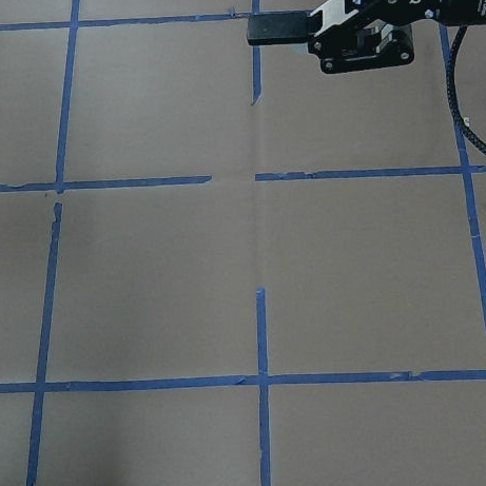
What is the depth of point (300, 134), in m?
0.90
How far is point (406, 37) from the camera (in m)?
0.46
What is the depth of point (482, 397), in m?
0.77
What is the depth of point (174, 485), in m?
0.75
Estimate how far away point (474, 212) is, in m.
0.85
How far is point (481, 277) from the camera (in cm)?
82.2
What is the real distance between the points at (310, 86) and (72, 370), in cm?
44.6
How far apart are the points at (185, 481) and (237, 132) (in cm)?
40.5
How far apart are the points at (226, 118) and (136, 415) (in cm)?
36.9
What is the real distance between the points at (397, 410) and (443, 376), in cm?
6.0
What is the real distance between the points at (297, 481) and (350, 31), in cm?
49.1
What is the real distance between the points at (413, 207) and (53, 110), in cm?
46.5
